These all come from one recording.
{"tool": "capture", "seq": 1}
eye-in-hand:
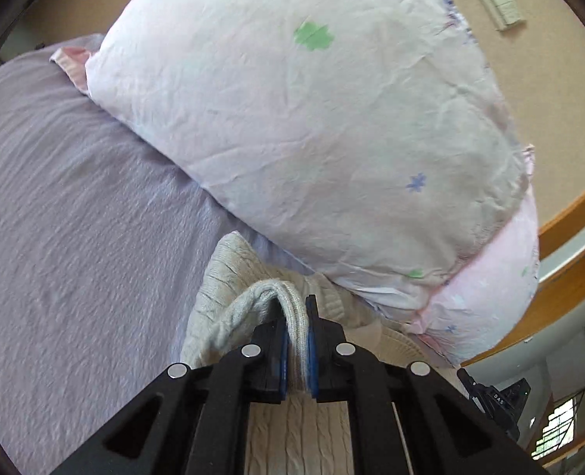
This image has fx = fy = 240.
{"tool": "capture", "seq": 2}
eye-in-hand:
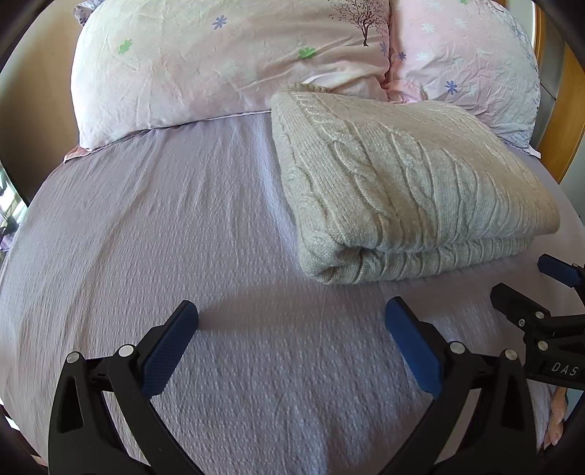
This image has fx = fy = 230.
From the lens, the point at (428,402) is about 7.3 cm away.
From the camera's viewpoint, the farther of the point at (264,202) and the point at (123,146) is the point at (123,146).
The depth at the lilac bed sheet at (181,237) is 13.4 cm.
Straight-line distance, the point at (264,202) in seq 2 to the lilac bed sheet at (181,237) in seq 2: 6.0 cm.
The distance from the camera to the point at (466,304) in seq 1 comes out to 32.0 cm.
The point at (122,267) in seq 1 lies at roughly 10.9 cm from the camera.
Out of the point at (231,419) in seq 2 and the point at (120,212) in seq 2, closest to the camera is the point at (231,419) in seq 2.
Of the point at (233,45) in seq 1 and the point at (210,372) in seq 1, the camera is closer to the point at (210,372) in seq 1.
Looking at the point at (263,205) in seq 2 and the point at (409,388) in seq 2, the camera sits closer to the point at (409,388) in seq 2.
